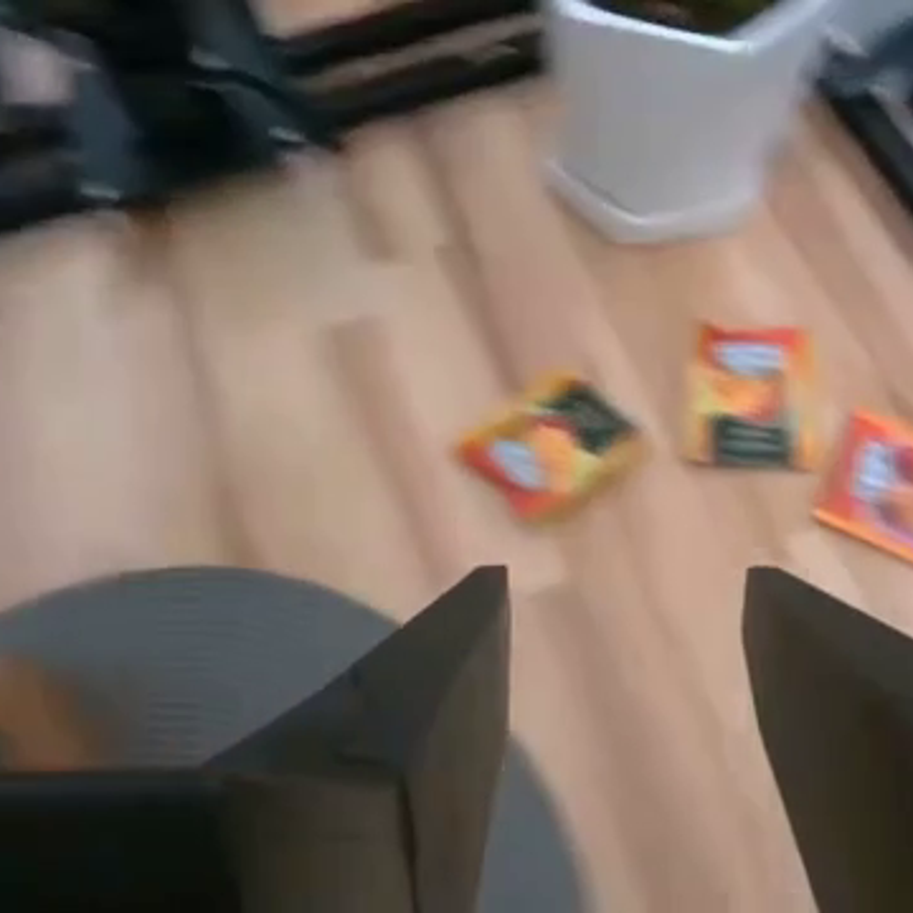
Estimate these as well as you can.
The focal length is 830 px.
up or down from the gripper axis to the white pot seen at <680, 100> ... up
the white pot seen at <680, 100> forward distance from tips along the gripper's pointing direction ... 29 cm
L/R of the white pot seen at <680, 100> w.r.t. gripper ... right
